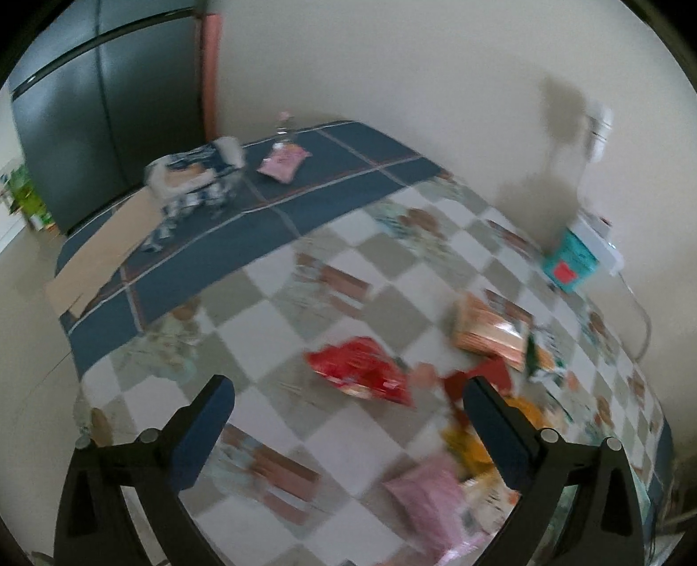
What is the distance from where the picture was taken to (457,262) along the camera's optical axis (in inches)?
13.80

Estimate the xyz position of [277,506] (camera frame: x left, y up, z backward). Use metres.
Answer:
(0.056, -0.175, -0.156)

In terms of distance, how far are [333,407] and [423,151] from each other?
0.533 metres

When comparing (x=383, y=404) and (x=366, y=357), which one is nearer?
(x=366, y=357)

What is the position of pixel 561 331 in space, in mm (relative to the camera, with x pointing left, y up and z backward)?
(-324, -68, -316)

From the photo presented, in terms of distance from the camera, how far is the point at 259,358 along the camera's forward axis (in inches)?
9.08

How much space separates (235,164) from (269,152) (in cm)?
11.9

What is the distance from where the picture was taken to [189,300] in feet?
0.819

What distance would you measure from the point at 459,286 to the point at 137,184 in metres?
1.336

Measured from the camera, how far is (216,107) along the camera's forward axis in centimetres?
106.6

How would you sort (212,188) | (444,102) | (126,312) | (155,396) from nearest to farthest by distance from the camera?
(155,396) < (126,312) < (212,188) < (444,102)

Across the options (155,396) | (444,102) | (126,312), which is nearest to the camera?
(155,396)

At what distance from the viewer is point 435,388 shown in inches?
9.50

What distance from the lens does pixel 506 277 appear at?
35.6cm

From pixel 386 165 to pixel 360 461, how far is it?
1.534ft

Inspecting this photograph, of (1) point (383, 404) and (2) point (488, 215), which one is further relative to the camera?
(2) point (488, 215)

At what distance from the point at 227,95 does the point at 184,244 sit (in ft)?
3.614

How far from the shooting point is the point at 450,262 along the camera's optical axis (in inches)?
13.70

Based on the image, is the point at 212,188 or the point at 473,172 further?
the point at 473,172

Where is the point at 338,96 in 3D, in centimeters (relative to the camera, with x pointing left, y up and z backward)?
(2.5, 49.0, -59.6)

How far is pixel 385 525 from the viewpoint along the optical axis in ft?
0.516

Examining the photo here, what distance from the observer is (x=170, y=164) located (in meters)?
0.328

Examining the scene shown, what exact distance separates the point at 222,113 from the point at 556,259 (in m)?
1.440
